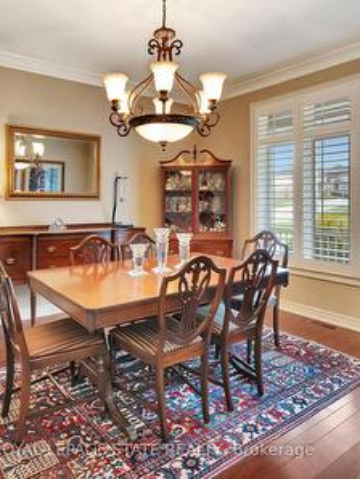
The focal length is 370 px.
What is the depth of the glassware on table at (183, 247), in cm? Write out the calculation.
Endpoints: (180, 232), (182, 265)
True size ≈ 26.2 cm
Size in pixels = sqrt((182 - 180)^2 + (265 - 232)^2) = 33 px
Distance from the camera = focal length * true size / size in pixels = 370 * 26.2 / 33 = 293.8 cm
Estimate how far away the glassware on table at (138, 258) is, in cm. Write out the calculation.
Endpoints: (139, 243), (138, 276)
True size ≈ 22.8 cm
Size in pixels = sqrt((139 - 138)^2 + (276 - 243)^2) = 33 px
Distance from the camera = focal length * true size / size in pixels = 370 * 22.8 / 33 = 255.6 cm
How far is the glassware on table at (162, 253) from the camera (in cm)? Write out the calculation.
Endpoints: (162, 227), (162, 273)
True size ≈ 34.3 cm
Size in pixels = 273 - 227 = 46 px
Distance from the camera = focal length * true size / size in pixels = 370 * 34.3 / 46 = 275.9 cm
